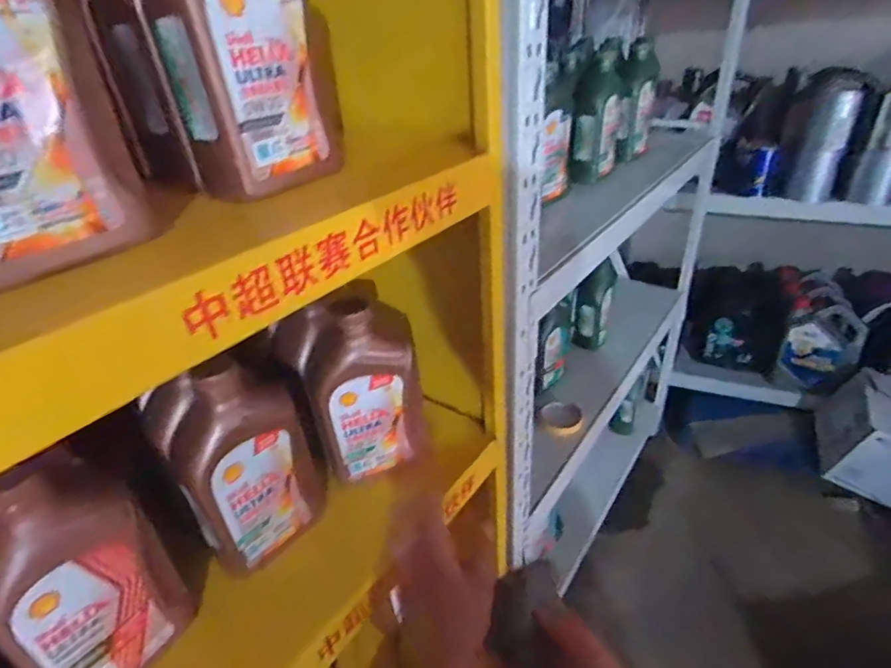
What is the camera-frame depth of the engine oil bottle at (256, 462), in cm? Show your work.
Edges: (198, 366), (288, 544)
Actual size across the line of sight ≈ 19.3 cm
Size in pixels = √((288 - 198)² + (544 - 366)²) = 199 px
Focal length ≈ 520 px
Distance from the camera = focal length · actual size / size in pixels = 520 · 19.3 / 199 = 50.4 cm
